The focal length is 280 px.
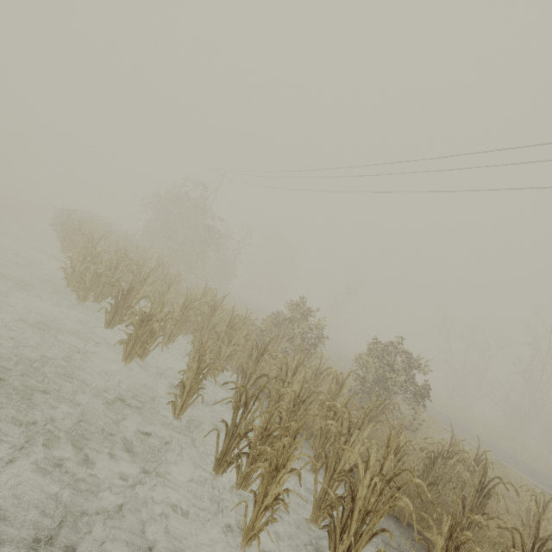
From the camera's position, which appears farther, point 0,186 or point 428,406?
point 0,186

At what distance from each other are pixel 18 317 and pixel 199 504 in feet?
17.4

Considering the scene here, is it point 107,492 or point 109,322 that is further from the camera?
point 109,322

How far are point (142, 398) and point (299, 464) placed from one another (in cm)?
314

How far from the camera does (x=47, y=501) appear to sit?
262 centimetres

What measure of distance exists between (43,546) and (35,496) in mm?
509

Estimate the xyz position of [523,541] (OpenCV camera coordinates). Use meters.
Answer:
(2.98, 3.19, 3.32)

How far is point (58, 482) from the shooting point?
2842 mm

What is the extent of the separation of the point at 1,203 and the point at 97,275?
18.9 m

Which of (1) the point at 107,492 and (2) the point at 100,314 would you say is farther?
(2) the point at 100,314

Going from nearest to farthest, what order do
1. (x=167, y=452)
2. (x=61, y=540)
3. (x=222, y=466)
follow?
(x=61, y=540), (x=222, y=466), (x=167, y=452)

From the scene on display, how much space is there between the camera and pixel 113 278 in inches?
322

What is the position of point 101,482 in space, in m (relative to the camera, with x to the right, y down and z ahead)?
(-1.94, 2.29, 3.06)

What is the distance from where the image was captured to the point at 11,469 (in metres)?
2.75

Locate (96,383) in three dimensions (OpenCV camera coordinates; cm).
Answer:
(-310, 185, 476)

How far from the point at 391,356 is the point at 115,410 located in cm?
881

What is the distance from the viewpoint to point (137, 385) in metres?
5.31

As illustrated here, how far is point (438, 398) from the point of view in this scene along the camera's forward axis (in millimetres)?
29516

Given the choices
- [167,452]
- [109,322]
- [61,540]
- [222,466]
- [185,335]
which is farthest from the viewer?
[185,335]

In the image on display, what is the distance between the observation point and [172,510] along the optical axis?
10.3 feet

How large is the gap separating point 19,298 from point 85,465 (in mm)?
5397
